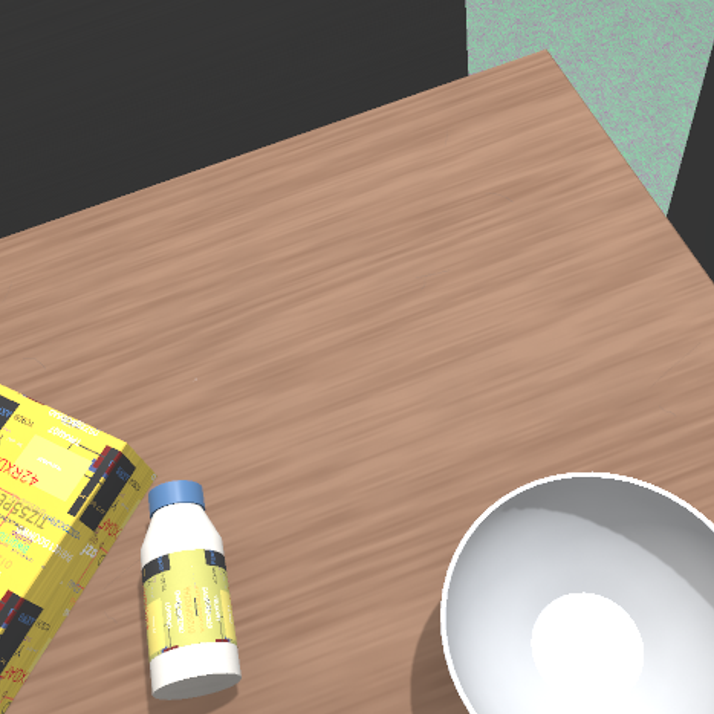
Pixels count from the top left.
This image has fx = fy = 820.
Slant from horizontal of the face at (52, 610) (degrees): 90°
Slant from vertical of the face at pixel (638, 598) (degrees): 53°
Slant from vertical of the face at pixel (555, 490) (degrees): 10°
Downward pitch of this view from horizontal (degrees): 58°
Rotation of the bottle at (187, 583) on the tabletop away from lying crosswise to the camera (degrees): 77°
